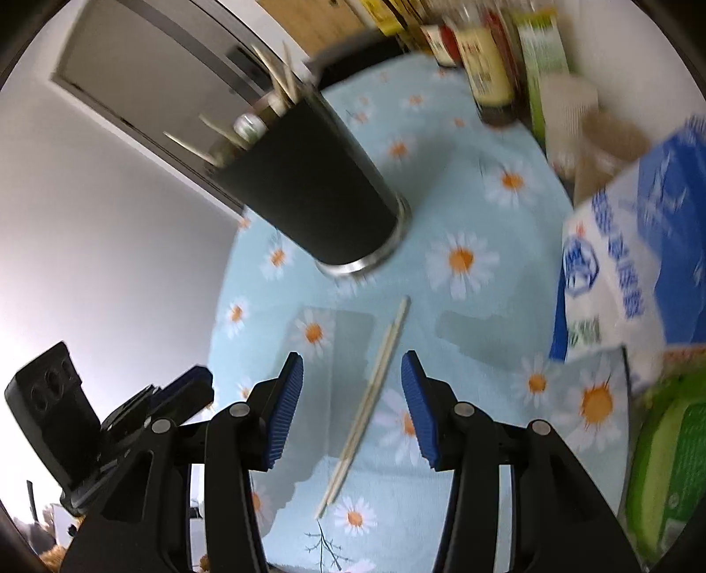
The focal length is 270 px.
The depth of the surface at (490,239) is 8.1 inches.
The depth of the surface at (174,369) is 46.6 inches.
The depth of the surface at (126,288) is 40.0 inches.
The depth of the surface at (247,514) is 1.6 inches.
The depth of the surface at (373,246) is 9.7 inches.
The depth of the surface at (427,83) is 13.8 inches.
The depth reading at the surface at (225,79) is 32.9 inches.
